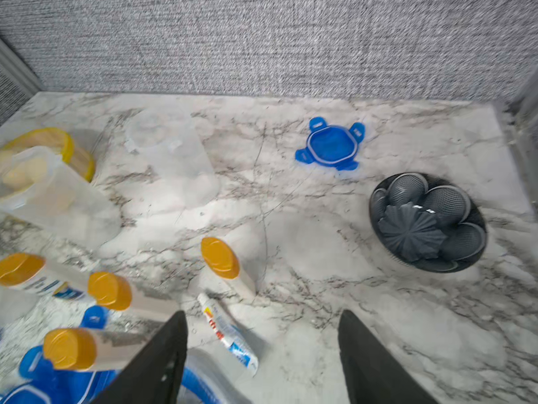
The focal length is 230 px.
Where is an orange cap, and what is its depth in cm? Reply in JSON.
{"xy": [219, 257], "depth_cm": 19.8}
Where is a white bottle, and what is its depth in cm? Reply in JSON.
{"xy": [116, 293], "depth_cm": 19.7}
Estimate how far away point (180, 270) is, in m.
0.325
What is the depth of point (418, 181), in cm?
28.3
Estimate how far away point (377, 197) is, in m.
0.282
